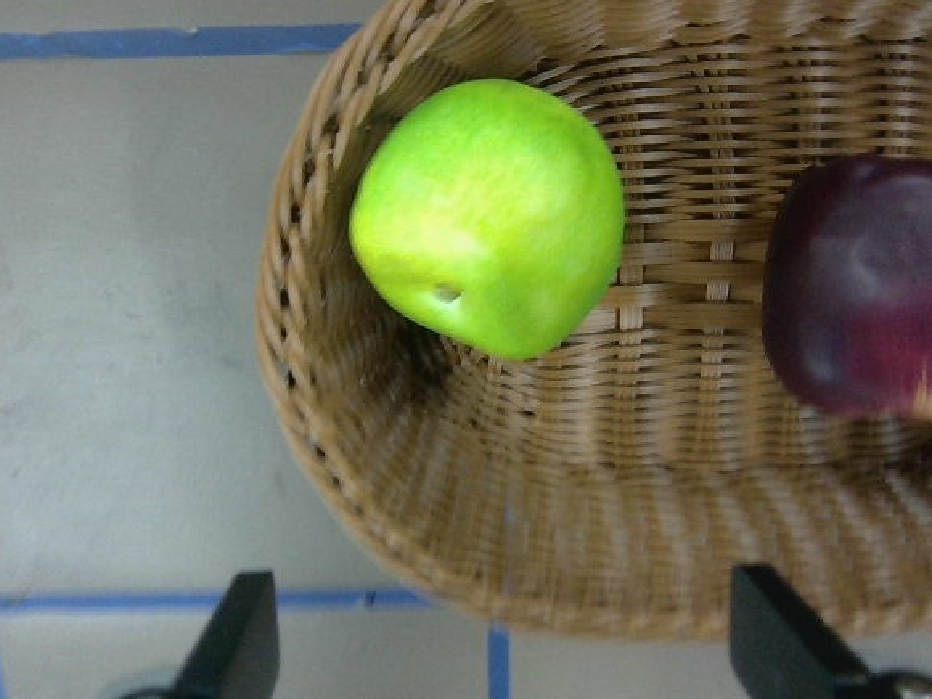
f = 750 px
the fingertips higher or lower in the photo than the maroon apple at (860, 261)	Lower.
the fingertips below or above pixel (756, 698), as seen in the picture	Above.
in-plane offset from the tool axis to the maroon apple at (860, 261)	Right by 4.5 inches / up by 2.6 inches.
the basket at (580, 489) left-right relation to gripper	Right.
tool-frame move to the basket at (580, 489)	Right by 1.6 inches / down by 1.0 inches / forward by 5.2 inches.
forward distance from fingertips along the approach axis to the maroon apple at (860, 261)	2.9 inches.
